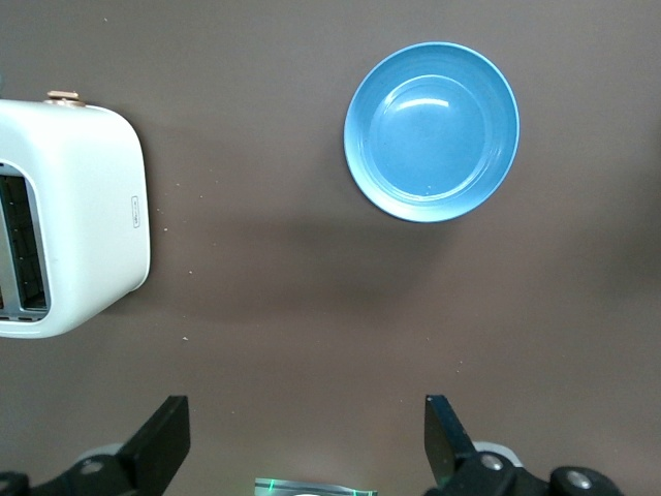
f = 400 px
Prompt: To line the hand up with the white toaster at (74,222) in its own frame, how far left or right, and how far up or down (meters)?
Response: 0.231 meters left and 0.071 meters up

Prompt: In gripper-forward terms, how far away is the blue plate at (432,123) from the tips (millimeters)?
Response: 324 millimeters

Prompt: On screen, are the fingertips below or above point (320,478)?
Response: Above

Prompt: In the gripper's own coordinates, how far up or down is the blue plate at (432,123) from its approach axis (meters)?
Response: 0.186 meters up

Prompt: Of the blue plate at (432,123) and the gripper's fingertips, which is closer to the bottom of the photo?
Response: The gripper's fingertips

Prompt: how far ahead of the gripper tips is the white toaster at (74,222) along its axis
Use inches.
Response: 8.3 inches

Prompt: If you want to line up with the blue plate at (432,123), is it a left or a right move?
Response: Right

